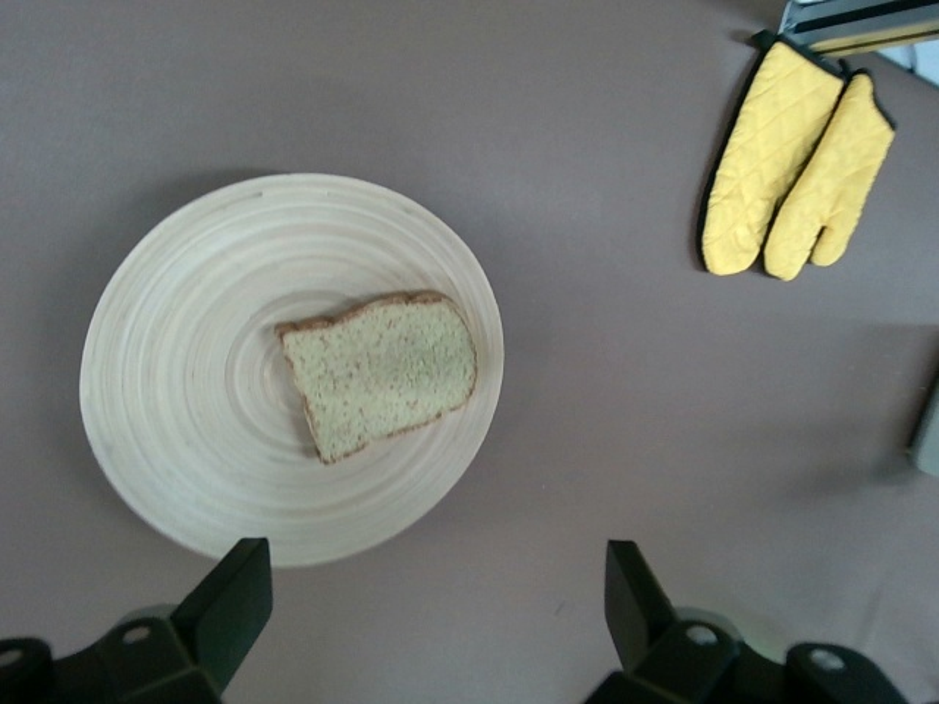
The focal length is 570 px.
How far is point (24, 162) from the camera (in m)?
0.337
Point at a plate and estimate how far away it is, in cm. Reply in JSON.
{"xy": [178, 368], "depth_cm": 38.9}
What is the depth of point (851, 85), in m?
0.601
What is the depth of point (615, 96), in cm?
50.5
